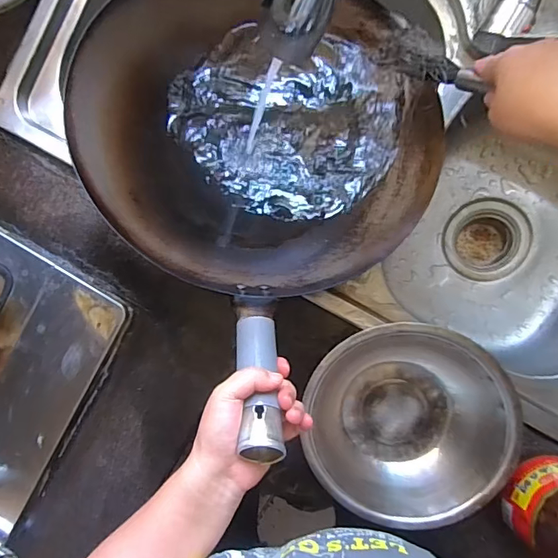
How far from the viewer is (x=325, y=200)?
0.583 meters

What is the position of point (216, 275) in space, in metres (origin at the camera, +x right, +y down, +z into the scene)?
(-0.069, -0.001, 0.478)

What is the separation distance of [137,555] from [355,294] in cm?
36.3

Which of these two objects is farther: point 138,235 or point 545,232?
point 545,232

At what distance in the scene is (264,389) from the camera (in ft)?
1.148

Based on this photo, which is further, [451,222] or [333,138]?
[451,222]

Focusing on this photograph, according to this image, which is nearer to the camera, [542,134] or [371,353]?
[542,134]

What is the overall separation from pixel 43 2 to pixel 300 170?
1.244 ft

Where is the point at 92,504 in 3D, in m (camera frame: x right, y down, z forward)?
(-0.241, 0.291, 0.531)

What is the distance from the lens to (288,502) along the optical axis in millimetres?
1201

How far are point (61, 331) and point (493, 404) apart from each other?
0.491 m

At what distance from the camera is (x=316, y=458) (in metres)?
0.471

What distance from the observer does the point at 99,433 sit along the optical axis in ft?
1.771

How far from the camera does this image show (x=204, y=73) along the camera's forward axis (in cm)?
59.3

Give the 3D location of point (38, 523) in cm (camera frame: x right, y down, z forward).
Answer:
(-31.8, 32.4, 53.1)

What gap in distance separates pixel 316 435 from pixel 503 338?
1.090 feet

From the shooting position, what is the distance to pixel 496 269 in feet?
2.329

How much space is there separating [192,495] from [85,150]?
1.154 feet

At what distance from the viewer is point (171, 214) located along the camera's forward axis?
52.8cm

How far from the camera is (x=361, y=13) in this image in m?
0.592

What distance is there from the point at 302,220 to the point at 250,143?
0.118 meters

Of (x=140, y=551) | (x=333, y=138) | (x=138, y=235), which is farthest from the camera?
(x=333, y=138)

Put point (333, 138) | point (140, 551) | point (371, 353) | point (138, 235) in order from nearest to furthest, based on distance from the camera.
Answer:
point (140, 551) < point (138, 235) < point (371, 353) < point (333, 138)
